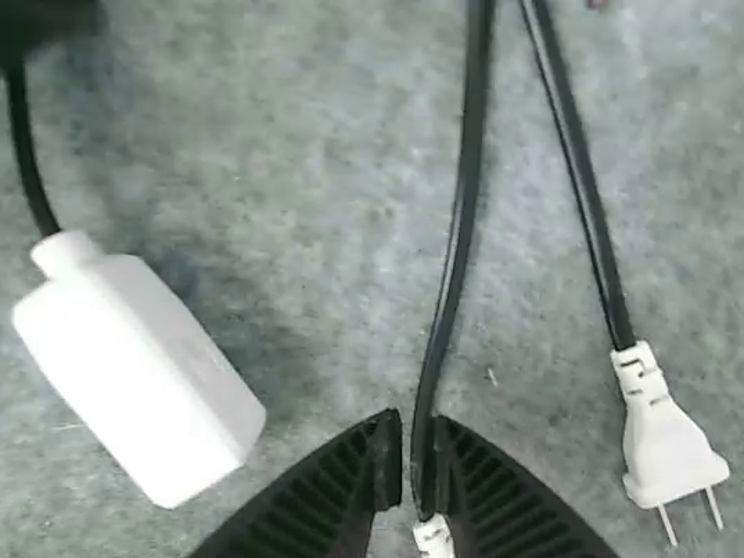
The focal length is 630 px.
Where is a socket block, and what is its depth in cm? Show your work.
Pixel: (140, 389)
Opposite edges: (34, 249), (228, 473)
Size in pixels = √((228 - 34)² + (473 - 249)²) = 296 px
Physical size ≈ 5.9 cm
Distance = focal length × physical size / size in pixels = 630 × 5.9 / 296 = 12.6 cm
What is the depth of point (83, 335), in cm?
12.0
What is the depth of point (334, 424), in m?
0.157
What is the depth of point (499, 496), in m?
0.105
